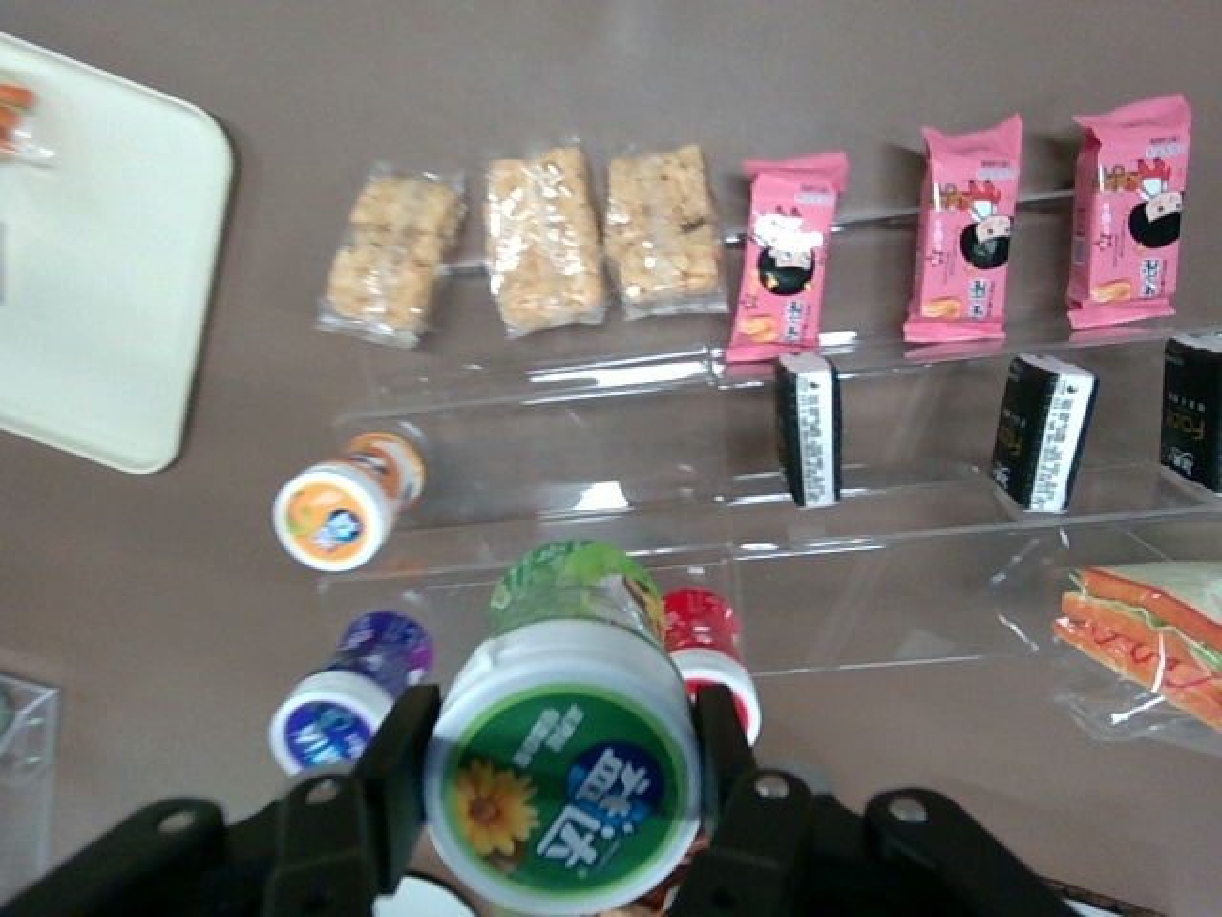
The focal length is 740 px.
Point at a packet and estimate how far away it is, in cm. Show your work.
Location: (1131, 180)
Endpoints: (1124, 322), (1134, 104)
Apparent span = sqrt((1134 - 1124)^2 + (322 - 104)^2) = 218 px
True span: about 12.1 cm
Depth = focal length * true span / apparent span = 740 * 12.1 / 218 = 41.1 cm
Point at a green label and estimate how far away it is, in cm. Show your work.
Location: (566, 782)
Endpoints: (445, 791), (686, 791)
Apparent span = 686 - 445 = 241 px
True span: about 4.5 cm
Depth = focal length * true span / apparent span = 740 * 4.5 / 241 = 13.8 cm
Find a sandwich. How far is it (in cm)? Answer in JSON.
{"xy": [1142, 619], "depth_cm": 35.6}
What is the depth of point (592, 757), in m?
0.135
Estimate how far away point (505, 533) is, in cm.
55.2
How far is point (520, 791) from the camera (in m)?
0.136
